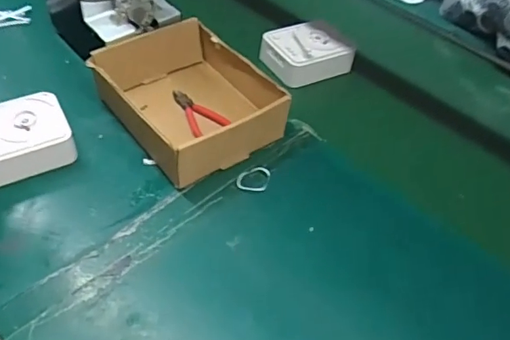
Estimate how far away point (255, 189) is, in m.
0.616
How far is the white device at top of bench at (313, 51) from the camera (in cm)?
79.4
